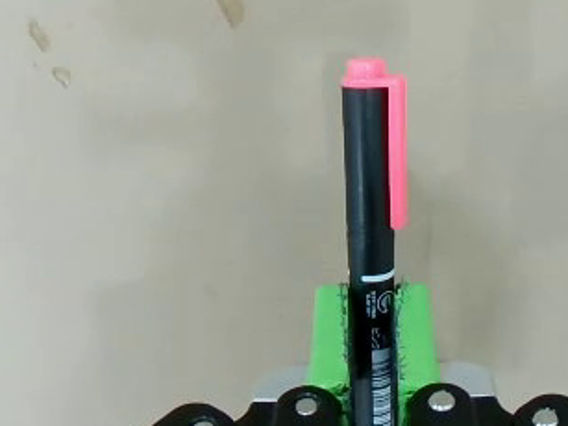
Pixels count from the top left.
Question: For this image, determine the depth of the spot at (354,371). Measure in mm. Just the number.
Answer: 140

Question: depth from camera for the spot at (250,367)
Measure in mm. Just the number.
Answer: 207

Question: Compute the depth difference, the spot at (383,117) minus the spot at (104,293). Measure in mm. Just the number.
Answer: -80

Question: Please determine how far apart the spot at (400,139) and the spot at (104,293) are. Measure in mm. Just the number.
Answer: 117

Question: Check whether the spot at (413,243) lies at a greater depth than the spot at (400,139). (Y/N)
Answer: Y

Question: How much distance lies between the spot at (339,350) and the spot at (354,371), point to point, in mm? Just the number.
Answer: 12

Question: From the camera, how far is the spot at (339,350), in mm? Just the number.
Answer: 131

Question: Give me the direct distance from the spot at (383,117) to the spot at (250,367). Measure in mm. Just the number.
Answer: 109

